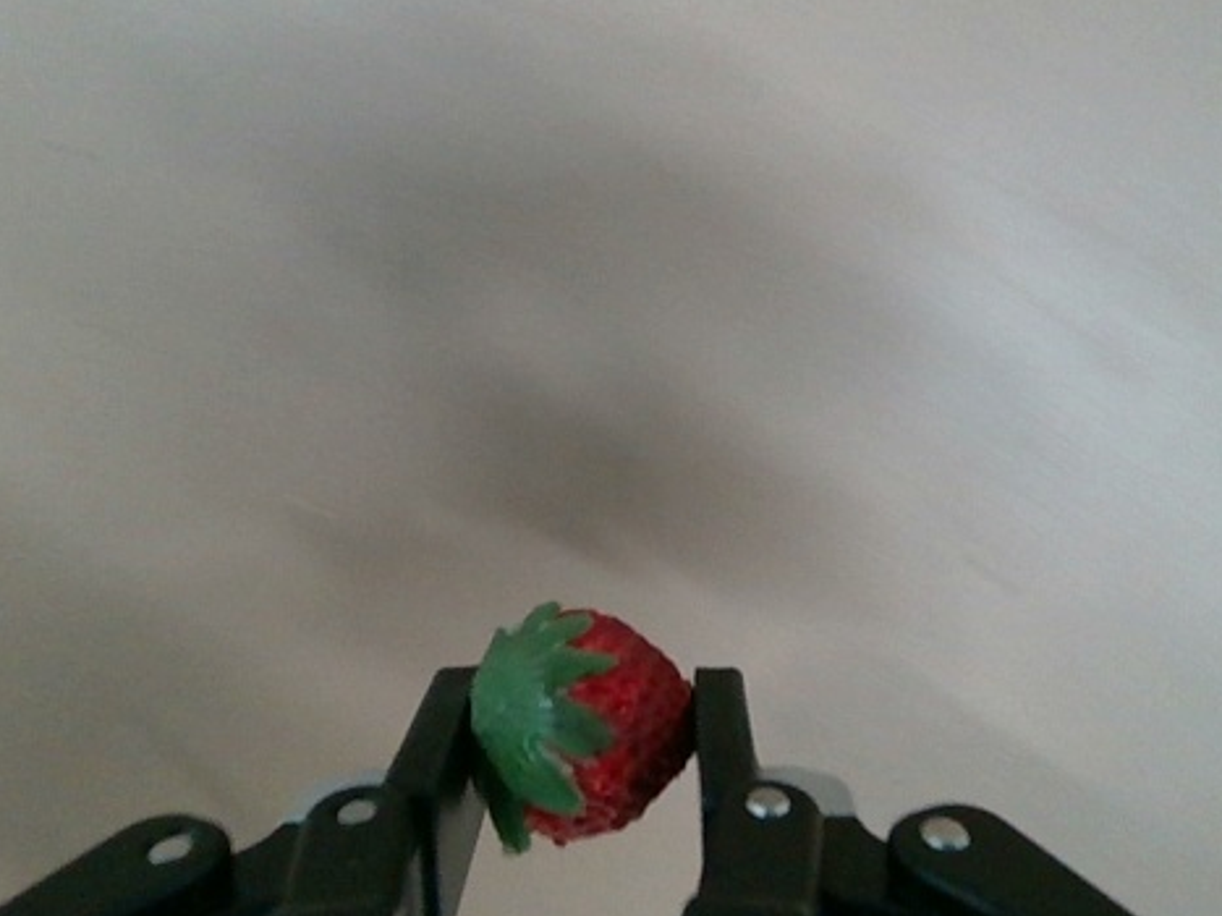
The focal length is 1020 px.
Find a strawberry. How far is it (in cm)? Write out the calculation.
Position in the image: (582, 715)
Edges: (563, 611), (602, 830)
Size in pixels = sqrt((602 - 563)^2 + (830 - 611)^2) = 222 px
True size ≈ 3.0 cm
Depth = focal length * true size / size in pixels = 1020 * 3.0 / 222 = 13.8 cm
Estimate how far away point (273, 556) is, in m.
0.24
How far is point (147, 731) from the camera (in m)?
0.25
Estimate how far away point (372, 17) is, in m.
0.22
